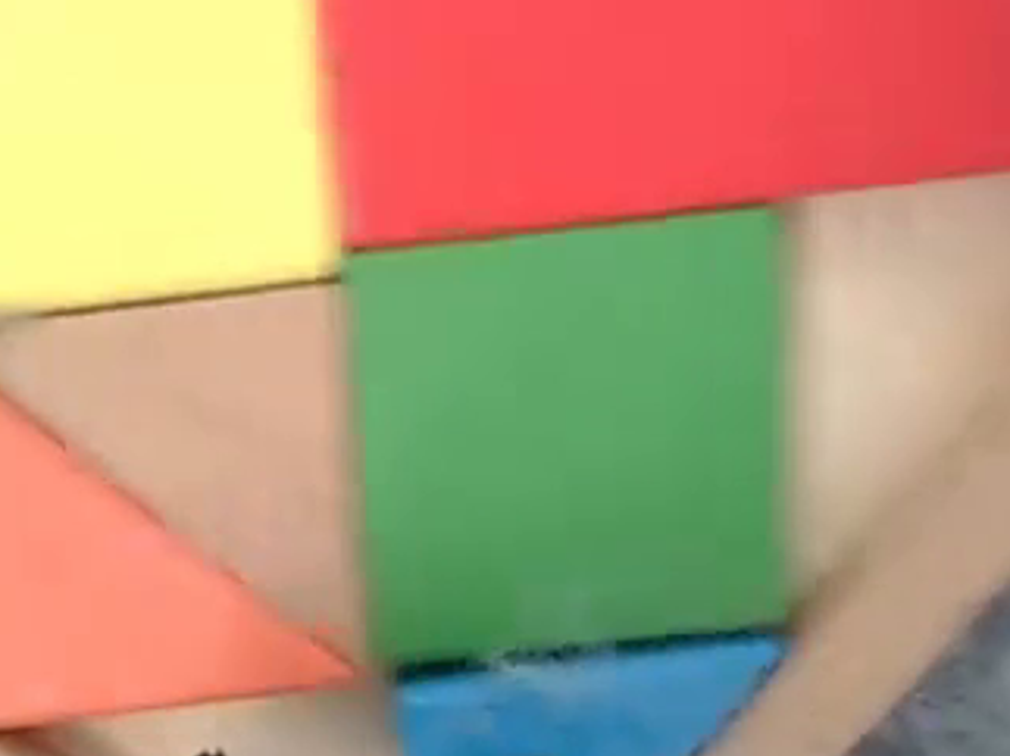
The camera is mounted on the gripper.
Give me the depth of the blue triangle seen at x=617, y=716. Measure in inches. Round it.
6

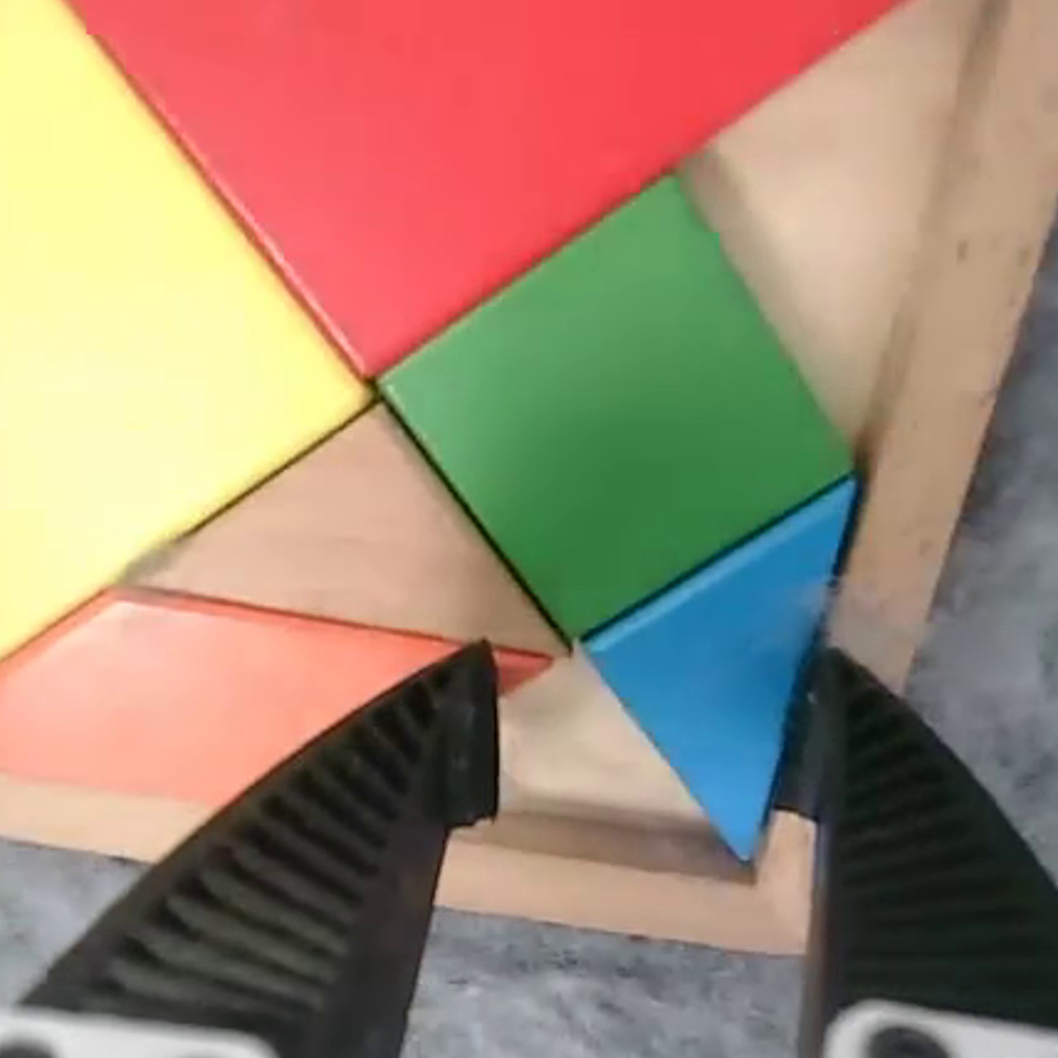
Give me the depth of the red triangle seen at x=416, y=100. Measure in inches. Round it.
4

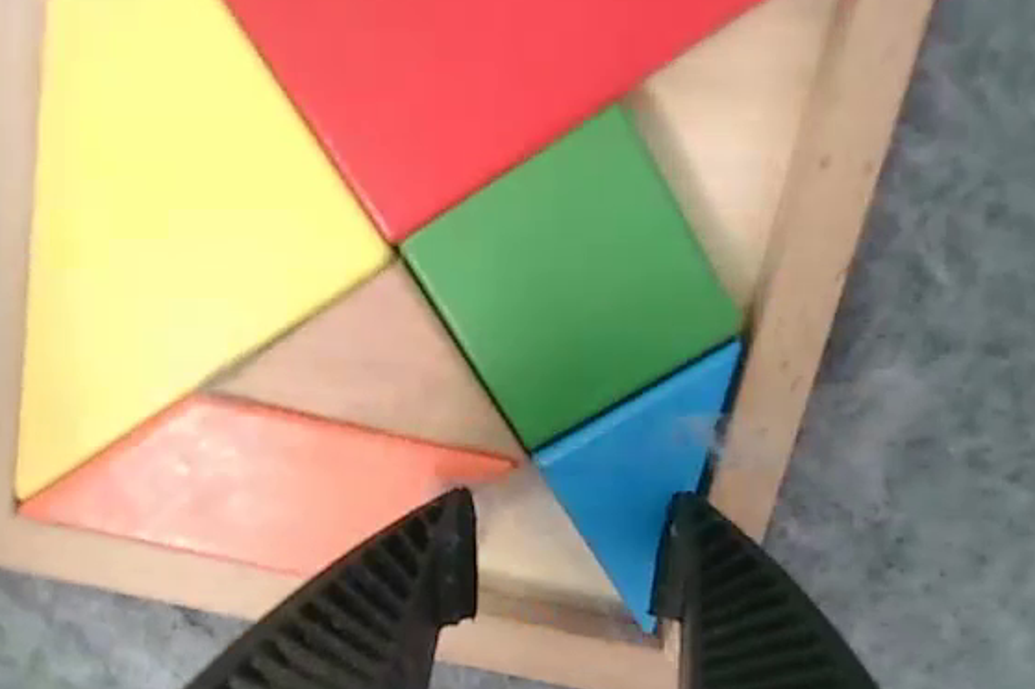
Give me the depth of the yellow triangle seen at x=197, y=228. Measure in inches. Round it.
5

